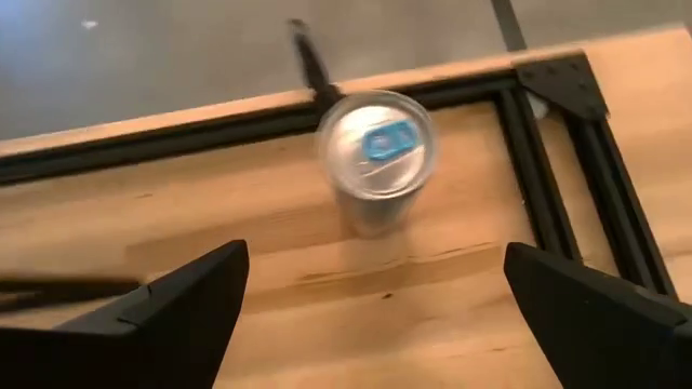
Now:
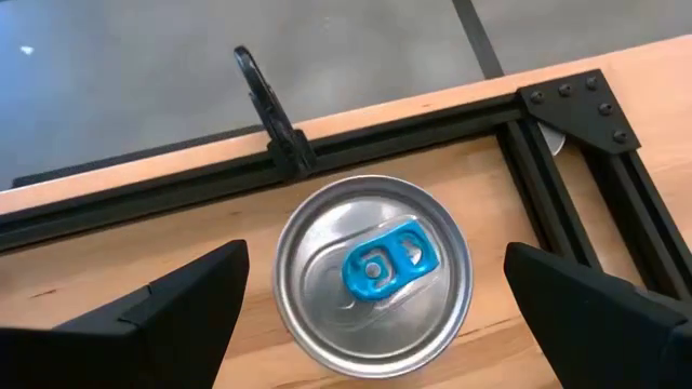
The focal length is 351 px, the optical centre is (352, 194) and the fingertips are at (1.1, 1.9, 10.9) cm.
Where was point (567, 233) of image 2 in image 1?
[540, 180]
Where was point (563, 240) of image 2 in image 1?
[537, 185]
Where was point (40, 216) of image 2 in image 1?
[127, 142]
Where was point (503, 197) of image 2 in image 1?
[494, 151]
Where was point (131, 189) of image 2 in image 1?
[202, 125]
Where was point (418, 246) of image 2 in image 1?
[408, 134]
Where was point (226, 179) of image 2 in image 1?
[276, 121]
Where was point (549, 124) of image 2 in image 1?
[537, 94]
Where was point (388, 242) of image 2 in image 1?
[389, 130]
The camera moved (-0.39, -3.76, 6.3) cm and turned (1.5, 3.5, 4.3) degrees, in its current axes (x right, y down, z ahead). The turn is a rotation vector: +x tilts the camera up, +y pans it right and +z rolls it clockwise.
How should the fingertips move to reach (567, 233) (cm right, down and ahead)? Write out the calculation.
Same point in image 1: (540, 180)
Lens distortion: small
With the camera's turn undone = (540, 180) rotated by (-1.5, -3.5, -4.3) degrees = (512, 177)
Parallax in y = 177 − 233 = -56 px
Pixels from centre = 177 − 194 = -17 px
Depth = (focal length × move down − pixels from centre × move ahead) ÷ parallax = (351 × (-3.76) − (-17) × 6.3) ÷ (-56) = (-1319.76 − (-107.1)) ÷ (-56) = -1212.66 ÷ (-56) = 21.7 cm
Right of the camera = (x − centre x) × depth ÷ focal length = (567 − 352) × 21.7 ÷ 351 = 13.3 cm
Down from the camera = (y − centre y) × depth ÷ focal length = (233 − 194) × 21.7 ÷ 351 = 2.4 cm
Offset = (right, down, depth) − fingertips = (13.3, 2.4, 21.7) − (1.1, 1.9, 10.9) = (12.2, 0.5, 10.8) cm
Between the fingers? no
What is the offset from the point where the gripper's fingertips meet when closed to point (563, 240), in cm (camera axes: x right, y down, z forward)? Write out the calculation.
Same point in image 1: (537, 185)
Lens distortion: small
With the camera's turn undone = (537, 185) rotated by (-1.5, -3.5, -4.3) degrees = (509, 182)
Parallax in y = 182 − 240 = -58 px
Pixels from centre = 182 − 194 = -12 px
Depth = (focal length × move down − pixels from centre × move ahead) ÷ parallax = (351 × (-3.76) − (-12) × 6.3) ÷ (-58) = (-1319.76 − (-75.6)) ÷ (-58) = -1244.16 ÷ (-58) = 21.5 cm
Right of the camera ≈ 13.1 cm
Down from the camera ≈ 2.9 cm
Offset = (right, down, depth) − fingertips = (13.1, 2.9, 21.5) − (1.1, 1.9, 10.9) = (12.0, 1.0, 10.6) cm
Between the fingers? no
